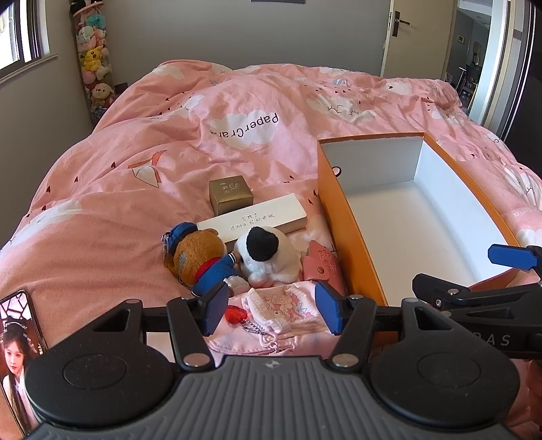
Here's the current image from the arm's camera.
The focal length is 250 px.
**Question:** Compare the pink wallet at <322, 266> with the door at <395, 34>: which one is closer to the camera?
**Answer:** The pink wallet.

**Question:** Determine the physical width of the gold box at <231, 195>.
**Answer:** 6.5 centimeters.

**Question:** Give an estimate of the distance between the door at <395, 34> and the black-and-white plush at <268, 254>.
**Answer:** 237.1 centimeters.

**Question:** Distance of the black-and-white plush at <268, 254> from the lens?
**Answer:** 26.2 centimeters.

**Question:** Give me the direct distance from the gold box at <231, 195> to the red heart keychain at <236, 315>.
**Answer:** 23.1 centimeters.

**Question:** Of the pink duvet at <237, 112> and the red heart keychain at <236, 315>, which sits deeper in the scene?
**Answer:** The pink duvet.

